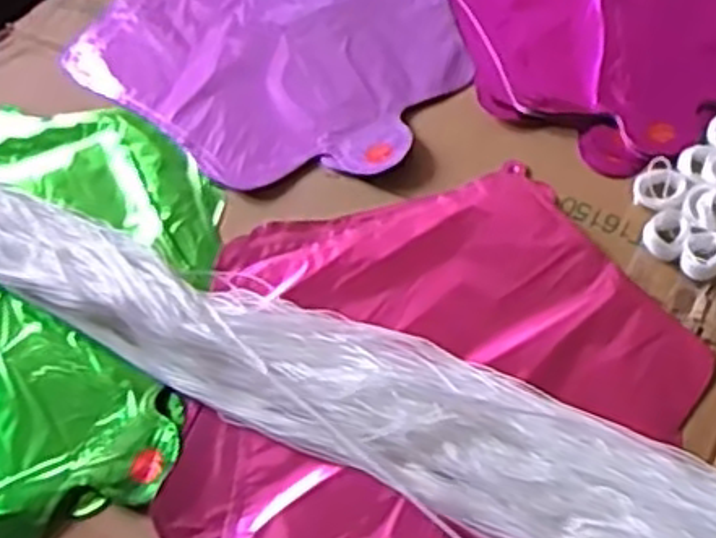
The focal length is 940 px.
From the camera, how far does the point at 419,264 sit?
1.673 feet

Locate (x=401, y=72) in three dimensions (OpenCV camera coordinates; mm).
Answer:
(29, -121, 581)

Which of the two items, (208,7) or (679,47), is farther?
(208,7)

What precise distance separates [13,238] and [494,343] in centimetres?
26.5

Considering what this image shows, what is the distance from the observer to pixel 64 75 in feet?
2.13

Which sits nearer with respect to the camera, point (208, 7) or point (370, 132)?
point (370, 132)

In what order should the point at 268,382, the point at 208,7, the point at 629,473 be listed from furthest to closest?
1. the point at 208,7
2. the point at 268,382
3. the point at 629,473

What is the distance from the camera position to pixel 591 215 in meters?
0.51

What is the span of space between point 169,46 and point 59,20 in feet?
0.30

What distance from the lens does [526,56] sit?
568 mm

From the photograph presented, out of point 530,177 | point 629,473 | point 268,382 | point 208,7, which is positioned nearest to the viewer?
point 629,473

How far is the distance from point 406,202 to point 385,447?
0.15 meters

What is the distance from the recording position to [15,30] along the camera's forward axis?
26.50 inches

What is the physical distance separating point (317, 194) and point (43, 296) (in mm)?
151

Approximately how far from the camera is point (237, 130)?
1.913ft

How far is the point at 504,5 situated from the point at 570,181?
0.467ft

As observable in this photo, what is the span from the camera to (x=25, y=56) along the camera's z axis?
26.16 inches

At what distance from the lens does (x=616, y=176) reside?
518mm

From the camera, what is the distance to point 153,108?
615 mm

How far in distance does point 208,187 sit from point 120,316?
0.10 metres

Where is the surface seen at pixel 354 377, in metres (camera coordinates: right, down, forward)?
(0.000, 0.052, 0.463)

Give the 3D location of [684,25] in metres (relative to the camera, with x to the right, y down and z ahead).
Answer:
(0.203, -0.153, 0.558)
